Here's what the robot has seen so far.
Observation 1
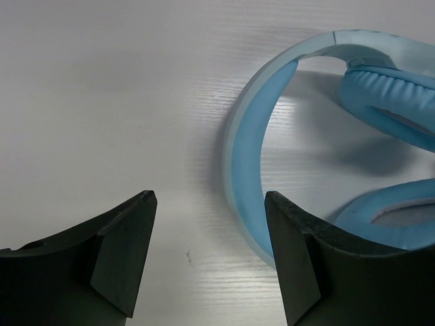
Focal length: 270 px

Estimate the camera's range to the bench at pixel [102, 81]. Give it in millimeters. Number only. 215
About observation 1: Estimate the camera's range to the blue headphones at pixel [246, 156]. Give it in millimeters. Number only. 188
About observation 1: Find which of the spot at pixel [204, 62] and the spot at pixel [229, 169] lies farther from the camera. spot at pixel [204, 62]
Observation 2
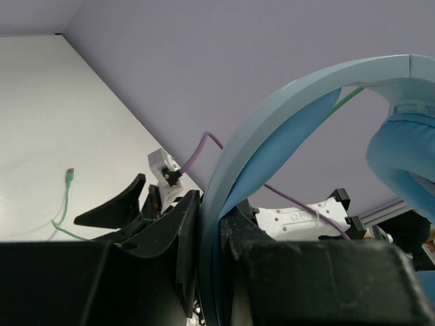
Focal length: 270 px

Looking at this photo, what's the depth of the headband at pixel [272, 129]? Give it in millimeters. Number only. 104
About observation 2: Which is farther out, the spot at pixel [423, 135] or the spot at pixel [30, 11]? spot at pixel [30, 11]
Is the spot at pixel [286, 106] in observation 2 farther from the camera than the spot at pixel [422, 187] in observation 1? no
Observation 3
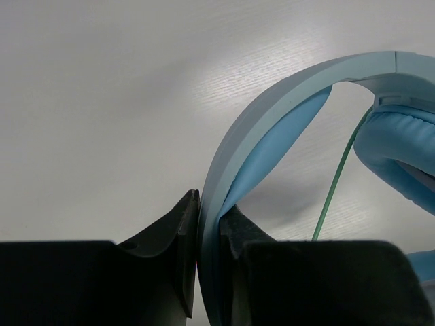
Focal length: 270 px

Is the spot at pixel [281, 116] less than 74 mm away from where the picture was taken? no
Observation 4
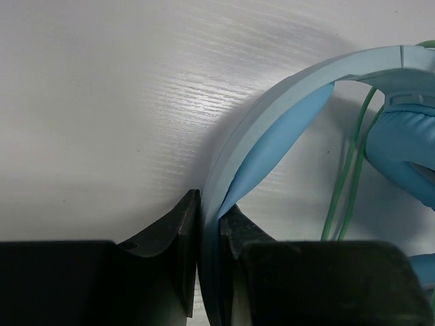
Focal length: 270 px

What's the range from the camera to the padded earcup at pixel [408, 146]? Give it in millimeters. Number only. 129
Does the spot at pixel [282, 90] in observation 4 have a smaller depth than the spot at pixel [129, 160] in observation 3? yes
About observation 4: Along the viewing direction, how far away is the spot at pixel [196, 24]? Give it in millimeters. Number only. 147
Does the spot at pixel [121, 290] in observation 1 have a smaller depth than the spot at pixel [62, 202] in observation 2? yes
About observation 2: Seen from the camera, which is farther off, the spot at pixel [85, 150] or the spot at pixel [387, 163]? spot at pixel [85, 150]
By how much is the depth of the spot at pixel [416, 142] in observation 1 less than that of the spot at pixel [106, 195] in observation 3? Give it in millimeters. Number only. 113
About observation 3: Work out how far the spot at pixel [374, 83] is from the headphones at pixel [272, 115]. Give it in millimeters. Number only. 54
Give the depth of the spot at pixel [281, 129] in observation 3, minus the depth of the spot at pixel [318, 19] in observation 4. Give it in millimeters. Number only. -57
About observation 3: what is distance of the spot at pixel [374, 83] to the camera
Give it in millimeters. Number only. 120
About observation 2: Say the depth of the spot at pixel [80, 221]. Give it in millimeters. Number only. 394
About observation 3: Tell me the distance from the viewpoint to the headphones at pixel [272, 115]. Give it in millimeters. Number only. 107
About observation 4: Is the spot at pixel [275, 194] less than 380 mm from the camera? yes
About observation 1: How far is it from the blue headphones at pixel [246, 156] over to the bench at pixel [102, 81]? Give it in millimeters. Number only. 133
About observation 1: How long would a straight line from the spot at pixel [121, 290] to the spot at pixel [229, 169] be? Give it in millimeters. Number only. 107
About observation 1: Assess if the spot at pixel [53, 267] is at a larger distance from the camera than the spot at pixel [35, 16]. no
